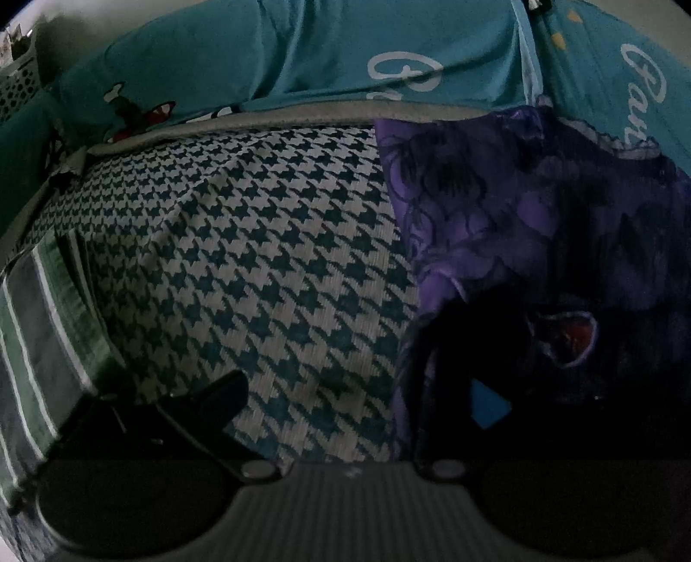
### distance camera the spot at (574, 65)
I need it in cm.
20.5 centimetres

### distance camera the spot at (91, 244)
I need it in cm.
22.8 centimetres

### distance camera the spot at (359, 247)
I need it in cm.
19.7 centimetres

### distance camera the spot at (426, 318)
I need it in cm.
13.4 centimetres

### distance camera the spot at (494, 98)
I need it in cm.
25.5 centimetres

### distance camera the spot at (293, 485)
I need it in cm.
5.5 centimetres

